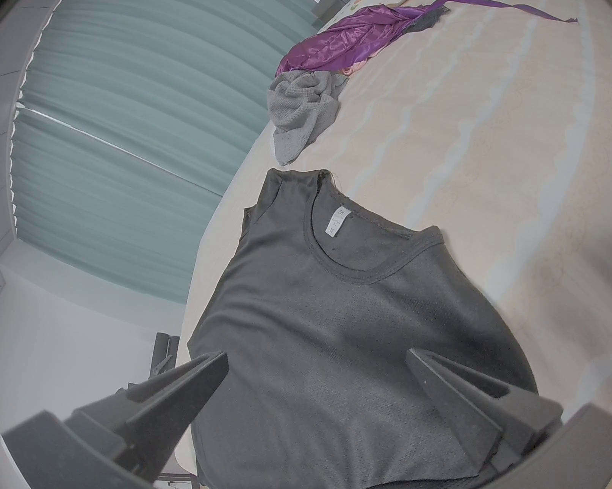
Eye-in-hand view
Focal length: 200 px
- camera range to pixel (343, 432) (centimeters): 10.0
- camera range to pixel (280, 86) (centimeters): 33.5
- pixel (445, 220) depth estimate (centimeters): 11.5
